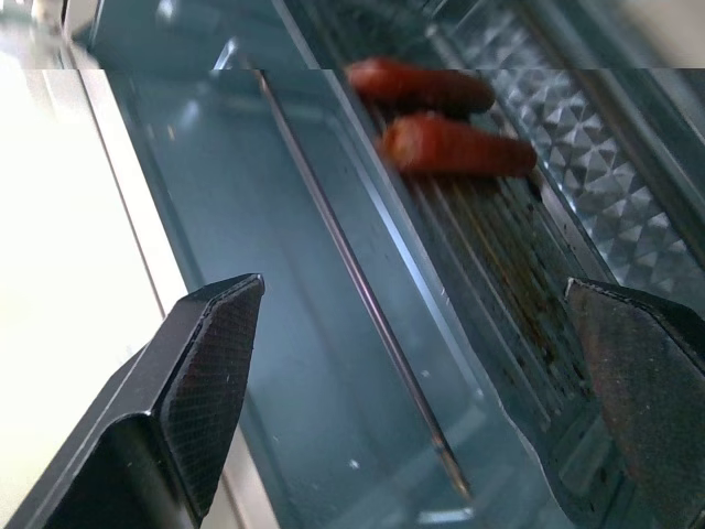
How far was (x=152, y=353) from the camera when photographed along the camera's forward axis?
66 mm

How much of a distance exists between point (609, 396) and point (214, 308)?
78 millimetres

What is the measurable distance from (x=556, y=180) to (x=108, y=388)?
1.099 feet

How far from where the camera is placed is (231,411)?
3.13 inches

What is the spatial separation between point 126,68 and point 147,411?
22.6cm

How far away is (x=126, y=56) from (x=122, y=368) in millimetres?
211

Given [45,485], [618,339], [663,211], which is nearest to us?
[45,485]

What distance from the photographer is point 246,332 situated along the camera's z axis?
0.299ft

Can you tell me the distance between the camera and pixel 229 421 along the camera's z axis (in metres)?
0.08

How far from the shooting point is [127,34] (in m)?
0.21

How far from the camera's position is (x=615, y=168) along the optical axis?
0.30 meters

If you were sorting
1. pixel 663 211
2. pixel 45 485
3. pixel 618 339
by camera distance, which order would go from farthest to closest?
pixel 663 211 → pixel 618 339 → pixel 45 485

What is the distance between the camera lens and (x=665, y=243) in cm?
28.2

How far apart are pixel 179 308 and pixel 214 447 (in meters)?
0.02

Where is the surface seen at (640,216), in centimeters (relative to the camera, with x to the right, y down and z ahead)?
(19.9, -3.2, 29.2)

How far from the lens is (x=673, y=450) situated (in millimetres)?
68

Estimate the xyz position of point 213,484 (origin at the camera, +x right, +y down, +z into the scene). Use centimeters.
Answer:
(-2.2, 3.6, 7.0)

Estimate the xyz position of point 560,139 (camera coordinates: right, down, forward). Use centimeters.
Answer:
(15.9, -9.3, 32.1)

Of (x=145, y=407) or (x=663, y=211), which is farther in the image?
(x=663, y=211)

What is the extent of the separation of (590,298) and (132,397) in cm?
8.8

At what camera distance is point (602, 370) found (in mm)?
88

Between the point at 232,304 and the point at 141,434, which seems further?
the point at 232,304
